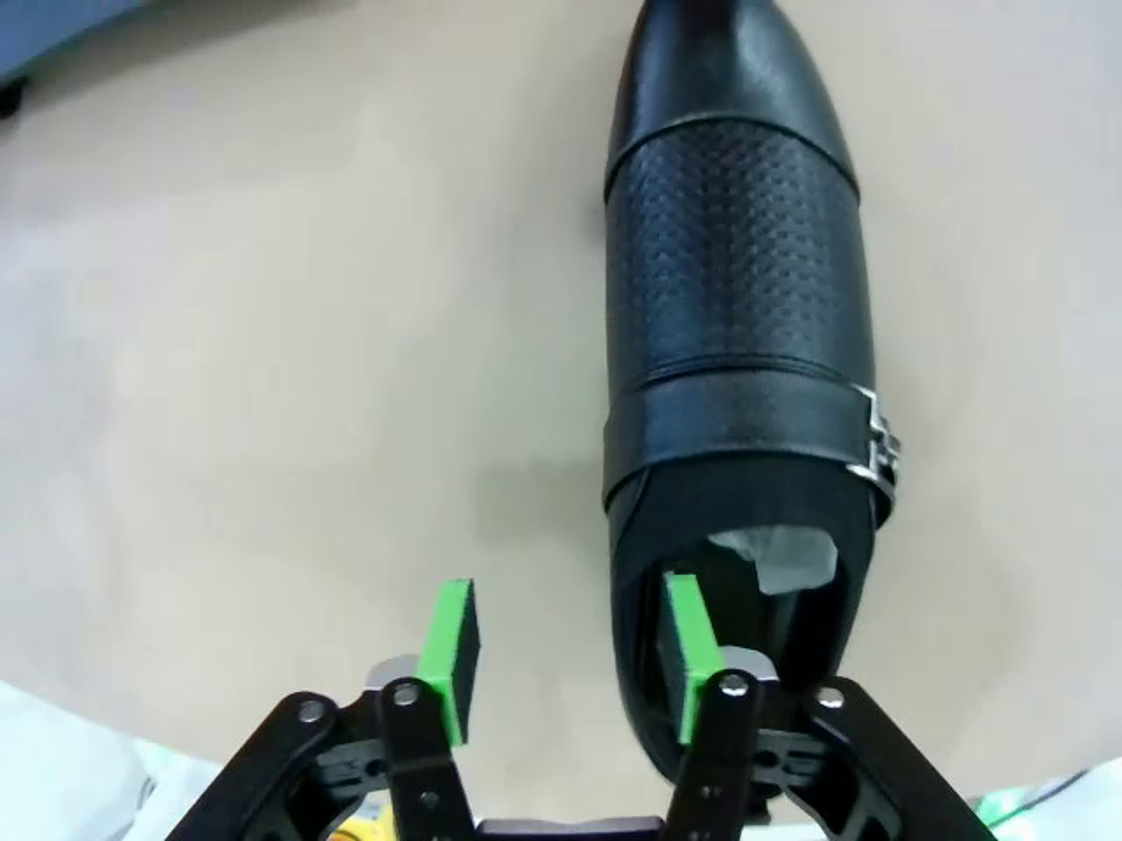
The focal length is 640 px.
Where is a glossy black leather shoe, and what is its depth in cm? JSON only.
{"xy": [749, 445], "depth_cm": 14.2}
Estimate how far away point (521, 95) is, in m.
0.206
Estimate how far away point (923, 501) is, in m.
0.228
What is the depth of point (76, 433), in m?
0.268
